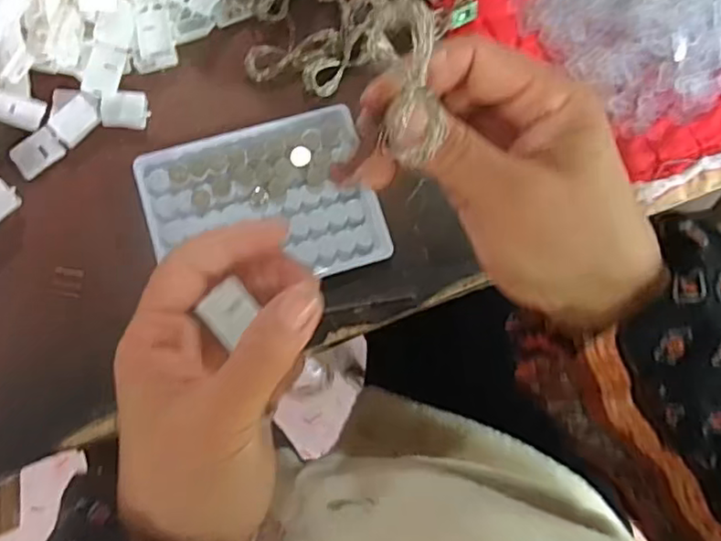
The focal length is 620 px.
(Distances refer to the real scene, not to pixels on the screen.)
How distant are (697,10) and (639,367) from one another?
0.862 feet

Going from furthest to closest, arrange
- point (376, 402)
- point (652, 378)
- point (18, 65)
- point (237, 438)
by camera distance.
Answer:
point (376, 402), point (18, 65), point (652, 378), point (237, 438)

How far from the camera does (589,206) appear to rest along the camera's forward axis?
0.761 feet

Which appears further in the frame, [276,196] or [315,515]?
[276,196]

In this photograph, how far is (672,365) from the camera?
25.0 cm

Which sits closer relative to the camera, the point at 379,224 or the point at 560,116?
the point at 560,116

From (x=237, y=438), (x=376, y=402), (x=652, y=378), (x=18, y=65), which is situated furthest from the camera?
(x=376, y=402)

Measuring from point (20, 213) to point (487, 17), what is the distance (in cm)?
30.6

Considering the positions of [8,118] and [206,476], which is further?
[8,118]

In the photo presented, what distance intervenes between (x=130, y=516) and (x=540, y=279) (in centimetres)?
17.7

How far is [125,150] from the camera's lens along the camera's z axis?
0.338 m

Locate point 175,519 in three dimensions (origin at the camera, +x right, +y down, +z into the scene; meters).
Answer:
(-0.068, 0.090, 0.225)

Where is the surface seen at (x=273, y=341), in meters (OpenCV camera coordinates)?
(-0.032, 0.025, 0.223)

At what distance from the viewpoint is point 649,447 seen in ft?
0.903

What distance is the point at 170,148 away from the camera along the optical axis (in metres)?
0.342

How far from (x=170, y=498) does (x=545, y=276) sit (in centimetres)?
16.1

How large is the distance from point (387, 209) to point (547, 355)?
13.2cm

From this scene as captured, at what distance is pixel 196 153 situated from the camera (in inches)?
13.64

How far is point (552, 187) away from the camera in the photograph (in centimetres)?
22.7

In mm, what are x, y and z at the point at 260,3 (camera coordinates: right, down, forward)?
(-60, -160, 351)

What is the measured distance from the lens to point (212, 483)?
222 mm

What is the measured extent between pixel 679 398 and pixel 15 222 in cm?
33.0

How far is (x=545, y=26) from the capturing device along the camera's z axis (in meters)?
0.390
